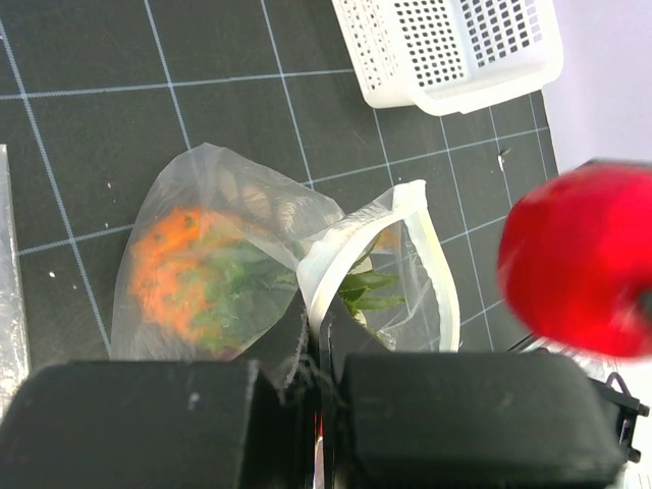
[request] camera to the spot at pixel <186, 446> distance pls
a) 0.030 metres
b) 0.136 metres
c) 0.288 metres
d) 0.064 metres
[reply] a
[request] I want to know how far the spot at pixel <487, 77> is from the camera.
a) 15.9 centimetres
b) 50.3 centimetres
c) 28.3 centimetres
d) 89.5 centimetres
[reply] b
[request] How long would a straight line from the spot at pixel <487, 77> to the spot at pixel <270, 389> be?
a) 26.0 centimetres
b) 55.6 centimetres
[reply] b
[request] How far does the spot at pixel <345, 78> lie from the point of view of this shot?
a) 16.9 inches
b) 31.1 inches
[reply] a
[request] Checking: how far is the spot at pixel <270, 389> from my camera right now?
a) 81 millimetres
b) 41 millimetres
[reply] b
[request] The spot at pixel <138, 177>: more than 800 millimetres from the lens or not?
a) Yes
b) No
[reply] b
